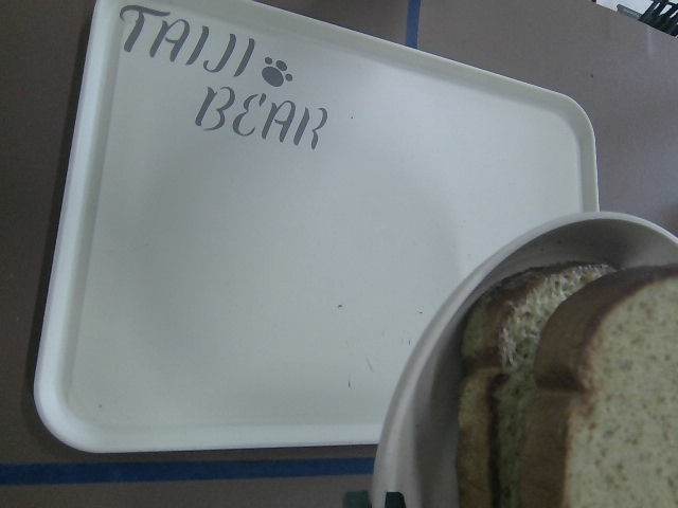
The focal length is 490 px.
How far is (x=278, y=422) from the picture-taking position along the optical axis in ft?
0.94

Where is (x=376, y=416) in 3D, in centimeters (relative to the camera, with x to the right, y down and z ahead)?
(2.3, 10.0, 30.9)

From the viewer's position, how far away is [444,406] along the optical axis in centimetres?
17.2

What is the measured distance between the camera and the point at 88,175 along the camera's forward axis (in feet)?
0.88

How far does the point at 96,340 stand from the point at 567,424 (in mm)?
226

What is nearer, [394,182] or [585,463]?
[585,463]

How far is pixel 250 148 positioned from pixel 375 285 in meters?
0.12

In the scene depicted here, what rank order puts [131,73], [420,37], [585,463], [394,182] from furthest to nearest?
[420,37] → [394,182] → [131,73] → [585,463]

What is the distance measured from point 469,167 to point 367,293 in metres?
0.13

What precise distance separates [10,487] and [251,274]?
159 millimetres

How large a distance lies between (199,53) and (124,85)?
5.0 centimetres

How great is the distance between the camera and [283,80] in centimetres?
32.4

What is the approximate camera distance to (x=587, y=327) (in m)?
0.15

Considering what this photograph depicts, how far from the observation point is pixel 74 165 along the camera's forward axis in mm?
263

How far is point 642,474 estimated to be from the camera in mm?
147

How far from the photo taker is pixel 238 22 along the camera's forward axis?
0.32m

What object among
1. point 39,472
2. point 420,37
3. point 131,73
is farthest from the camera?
point 420,37

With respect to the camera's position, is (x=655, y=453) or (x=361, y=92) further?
(x=361, y=92)

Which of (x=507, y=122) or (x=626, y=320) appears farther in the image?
(x=507, y=122)

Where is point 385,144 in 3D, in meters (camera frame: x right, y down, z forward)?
(0.032, -0.079, 0.345)

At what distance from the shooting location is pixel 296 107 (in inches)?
12.78

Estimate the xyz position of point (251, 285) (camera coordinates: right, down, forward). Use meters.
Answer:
(-0.053, 0.017, 0.294)

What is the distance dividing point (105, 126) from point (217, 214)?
78mm
